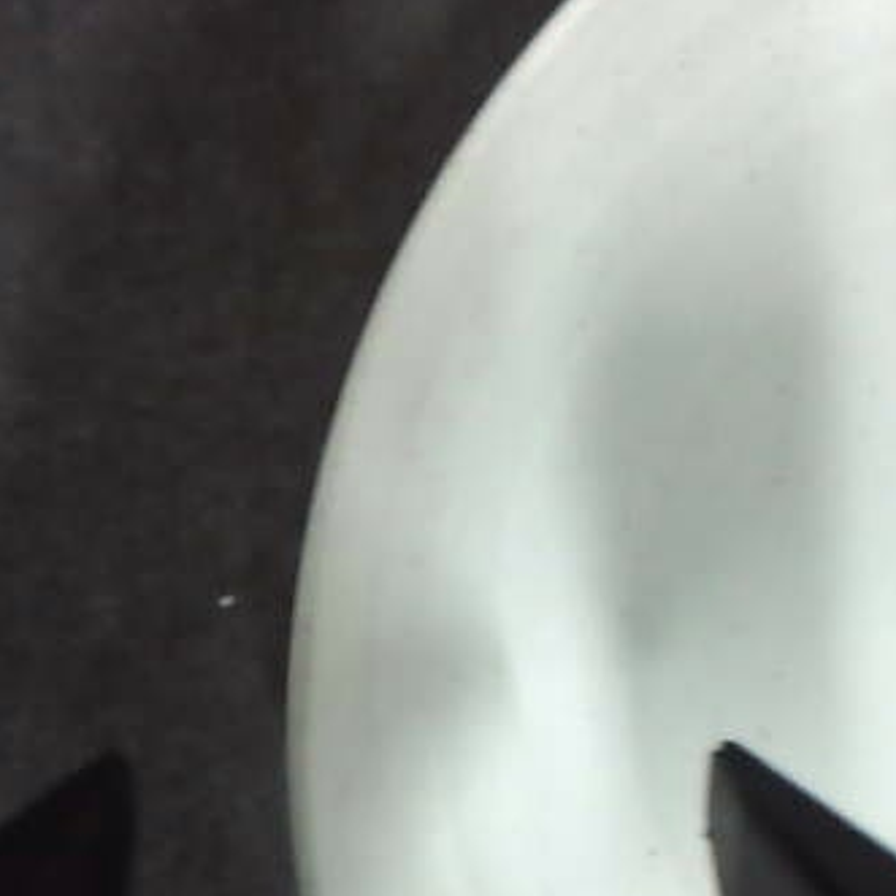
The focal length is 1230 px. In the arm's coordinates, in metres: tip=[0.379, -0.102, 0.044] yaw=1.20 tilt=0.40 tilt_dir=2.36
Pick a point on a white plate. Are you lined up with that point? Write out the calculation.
White plate: pixel (802, 412)
Spot straight below the gripper: (430, 780)
Offset right in the picture ≈ 0.046 m
Offset up in the picture ≈ 0.038 m
Picture right, in the arm's axes = (cos(yaw), sin(yaw)) = (cos(1.20), sin(1.20)) = (0.362, 0.932)
Picture up, in the arm's axes = (-sin(yaw), cos(yaw)) = (-0.932, 0.362)
Move = offset right × picture right + offset up × picture up = 0.046 × (0.362, 0.932) + 0.038 × (-0.932, 0.362) = (-0.019, 0.057) m
Target = tip + move = (0.379, -0.102) + (-0.019, 0.057) = (0.360, -0.045) m
Distance to move = √((-0.019)² + 0.057²) = 0.060 m
Lined up (within 0.02 m)? 0.060 ≥ 0.02, so no
